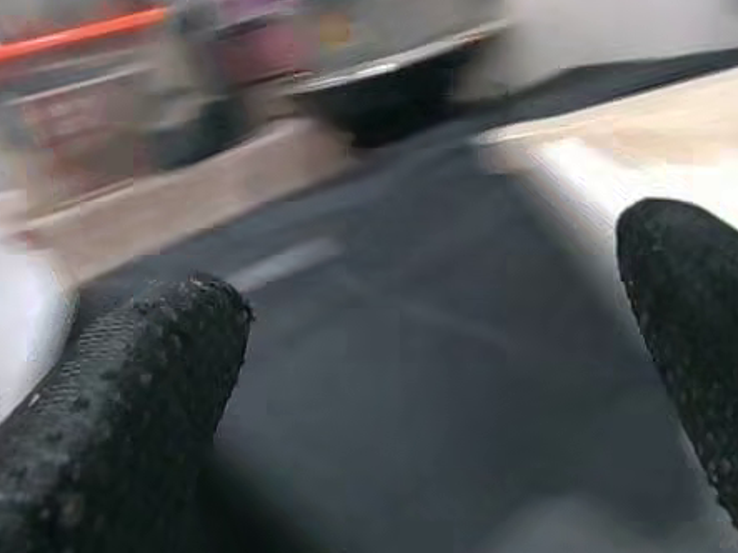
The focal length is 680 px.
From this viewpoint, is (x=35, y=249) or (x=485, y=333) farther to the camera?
(x=35, y=249)

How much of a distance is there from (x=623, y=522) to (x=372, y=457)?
12.0 cm

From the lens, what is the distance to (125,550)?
69mm

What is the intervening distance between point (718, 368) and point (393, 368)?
1.047 ft

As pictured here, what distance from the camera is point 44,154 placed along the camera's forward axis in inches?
44.40

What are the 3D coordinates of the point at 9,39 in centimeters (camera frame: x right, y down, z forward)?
(-60.4, -40.1, 114.7)

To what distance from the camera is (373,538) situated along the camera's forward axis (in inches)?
11.31

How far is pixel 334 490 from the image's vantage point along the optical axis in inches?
12.64

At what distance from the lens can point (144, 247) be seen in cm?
119.9

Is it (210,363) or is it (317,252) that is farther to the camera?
(317,252)

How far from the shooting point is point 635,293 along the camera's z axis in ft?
0.322

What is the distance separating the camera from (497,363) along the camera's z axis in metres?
0.366

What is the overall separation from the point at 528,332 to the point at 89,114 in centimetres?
99.8

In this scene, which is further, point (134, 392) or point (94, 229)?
point (94, 229)

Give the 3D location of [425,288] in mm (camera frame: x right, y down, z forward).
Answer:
(40, 8, 473)

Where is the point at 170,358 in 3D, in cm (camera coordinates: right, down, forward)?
(-2.2, 0.9, 7.9)

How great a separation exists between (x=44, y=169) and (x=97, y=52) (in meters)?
0.214

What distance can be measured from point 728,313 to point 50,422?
0.070 meters

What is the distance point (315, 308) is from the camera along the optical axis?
492 millimetres

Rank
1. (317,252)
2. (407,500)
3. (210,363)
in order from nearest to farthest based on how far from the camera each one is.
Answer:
1. (210,363)
2. (407,500)
3. (317,252)

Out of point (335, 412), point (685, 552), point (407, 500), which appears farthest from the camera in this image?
point (335, 412)

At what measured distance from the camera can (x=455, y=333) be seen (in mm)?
405

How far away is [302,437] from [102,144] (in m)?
0.963
